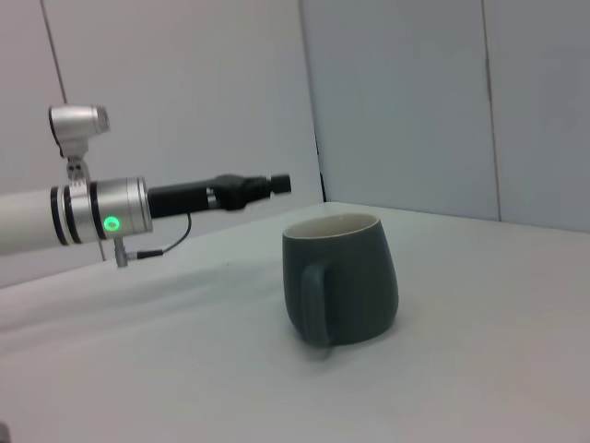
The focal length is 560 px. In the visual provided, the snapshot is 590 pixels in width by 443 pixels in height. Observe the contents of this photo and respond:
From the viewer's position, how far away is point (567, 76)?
0.60 m

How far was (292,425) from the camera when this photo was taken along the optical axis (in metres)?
0.34

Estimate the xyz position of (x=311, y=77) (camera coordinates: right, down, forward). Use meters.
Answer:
(0.018, -0.258, 0.991)

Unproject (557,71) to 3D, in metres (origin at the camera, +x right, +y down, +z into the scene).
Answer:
(0.276, -0.163, 0.608)

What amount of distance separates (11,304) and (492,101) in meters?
0.64

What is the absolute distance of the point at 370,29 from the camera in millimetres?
836

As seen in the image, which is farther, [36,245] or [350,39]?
[350,39]

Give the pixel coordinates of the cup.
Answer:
(341, 280)

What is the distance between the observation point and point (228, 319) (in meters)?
0.53

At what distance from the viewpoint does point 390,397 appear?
35.5 cm

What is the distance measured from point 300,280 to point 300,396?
0.10 m

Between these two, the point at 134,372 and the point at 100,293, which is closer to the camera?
the point at 134,372

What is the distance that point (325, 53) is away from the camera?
3.075 feet

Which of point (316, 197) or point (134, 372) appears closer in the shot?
point (134, 372)

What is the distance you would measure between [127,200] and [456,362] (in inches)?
12.86

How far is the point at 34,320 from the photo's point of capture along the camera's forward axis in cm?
61.6

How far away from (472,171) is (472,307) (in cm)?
31.1

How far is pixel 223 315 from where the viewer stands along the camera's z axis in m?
0.55
